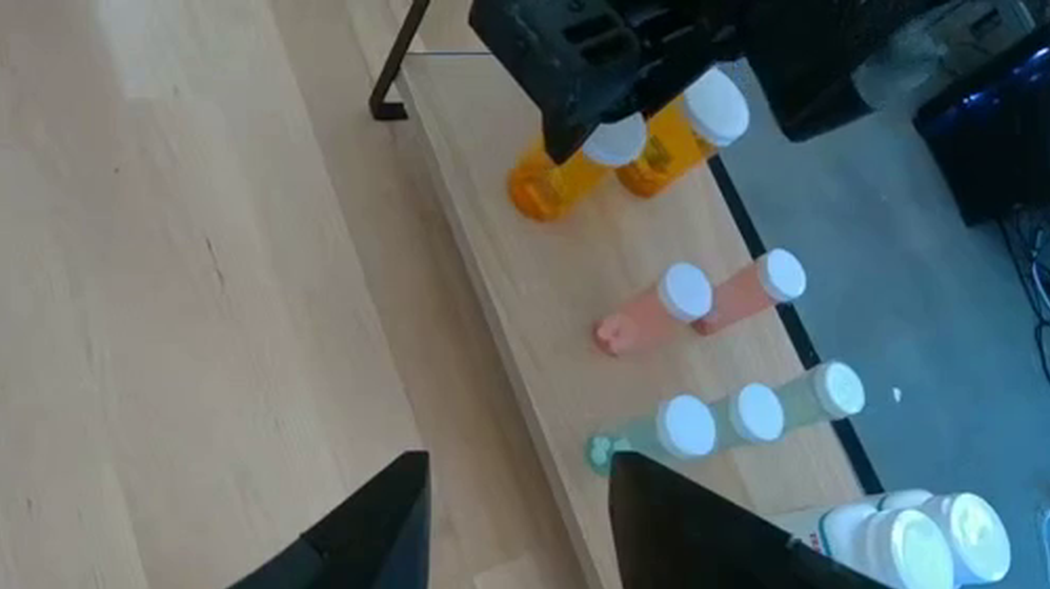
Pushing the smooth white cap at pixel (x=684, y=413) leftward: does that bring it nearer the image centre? yes
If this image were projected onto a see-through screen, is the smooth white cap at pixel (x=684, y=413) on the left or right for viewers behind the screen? left
